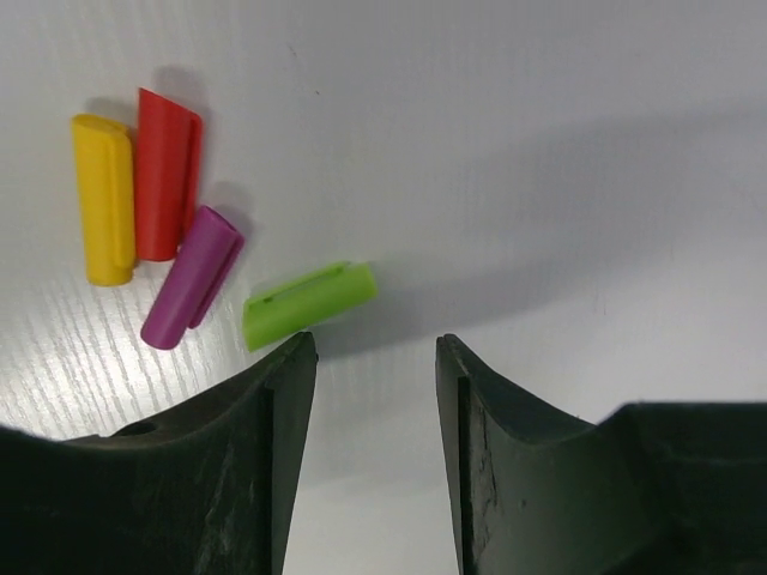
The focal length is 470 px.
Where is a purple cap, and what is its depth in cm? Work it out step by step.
Position in the image: (211, 246)
Edge pixels: (163, 349), (224, 220)
Size in pixels = √((224 − 163)² + (349 − 220)²) = 143 px
True size ≈ 4.2 cm
Distance from the camera = focal length × true size / size in pixels = 470 × 4.2 / 143 = 13.8 cm
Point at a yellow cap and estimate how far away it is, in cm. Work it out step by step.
Position in the image: (102, 143)
Edge pixels: (99, 116), (116, 284)
Size in pixels = √((116 − 99)² + (284 − 116)²) = 169 px
True size ≈ 4.3 cm
Distance from the camera = focal length × true size / size in pixels = 470 × 4.3 / 169 = 12.0 cm
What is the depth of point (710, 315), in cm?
19.6
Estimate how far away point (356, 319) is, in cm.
15.4
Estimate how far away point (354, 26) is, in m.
0.124
